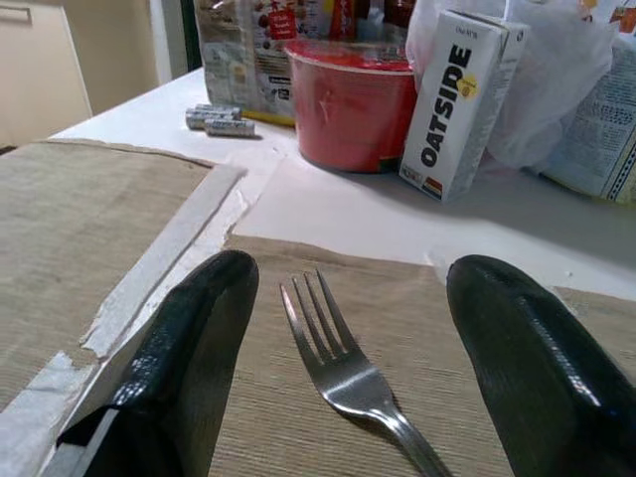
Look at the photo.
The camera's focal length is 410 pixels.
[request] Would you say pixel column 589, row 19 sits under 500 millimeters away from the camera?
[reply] yes
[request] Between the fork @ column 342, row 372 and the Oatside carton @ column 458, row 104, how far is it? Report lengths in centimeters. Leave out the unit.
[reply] 18.3
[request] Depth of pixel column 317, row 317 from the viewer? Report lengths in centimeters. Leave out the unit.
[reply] 18.8
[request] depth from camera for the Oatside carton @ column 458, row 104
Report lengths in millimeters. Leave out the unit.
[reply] 253
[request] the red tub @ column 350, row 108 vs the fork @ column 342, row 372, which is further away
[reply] red tub
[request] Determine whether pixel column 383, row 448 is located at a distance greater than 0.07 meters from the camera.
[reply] yes
